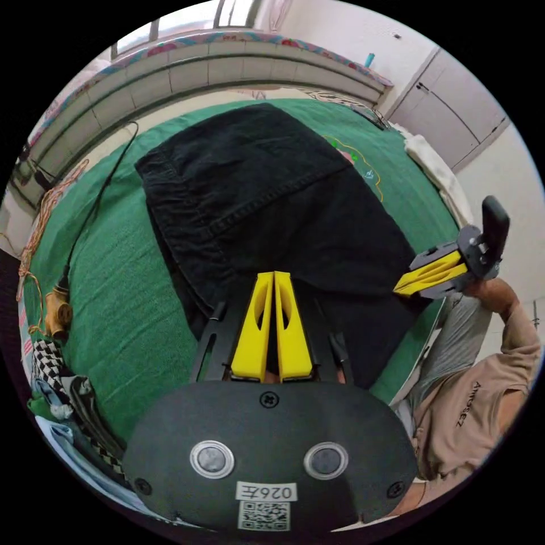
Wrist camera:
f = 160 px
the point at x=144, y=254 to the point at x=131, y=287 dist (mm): 47
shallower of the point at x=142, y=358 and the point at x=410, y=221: point at x=142, y=358
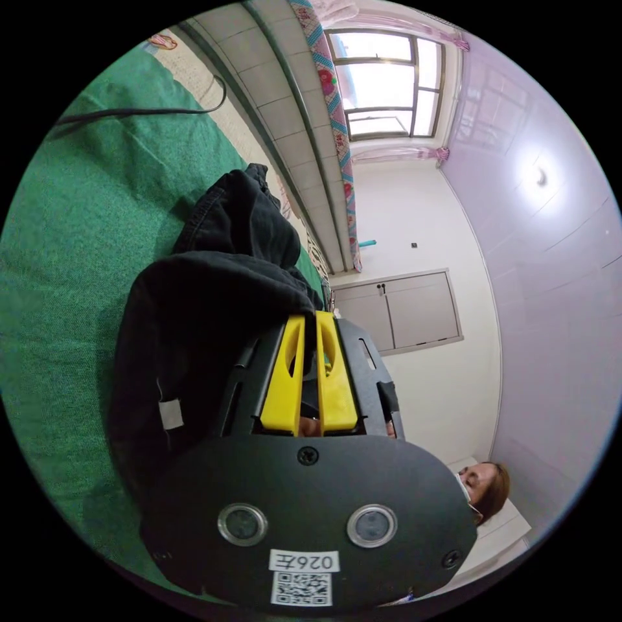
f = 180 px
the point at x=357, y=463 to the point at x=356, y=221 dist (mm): 1872
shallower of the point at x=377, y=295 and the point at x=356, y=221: point at x=356, y=221
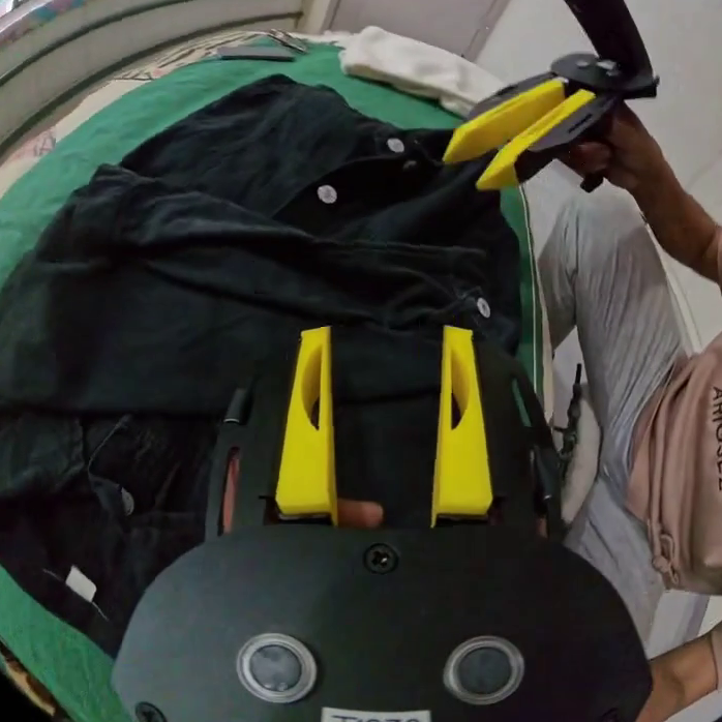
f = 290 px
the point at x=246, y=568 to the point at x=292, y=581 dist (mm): 10
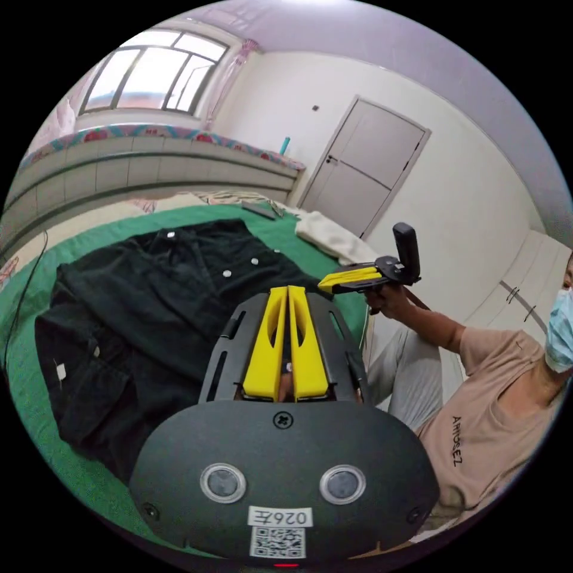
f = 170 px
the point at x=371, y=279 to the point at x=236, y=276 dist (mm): 301
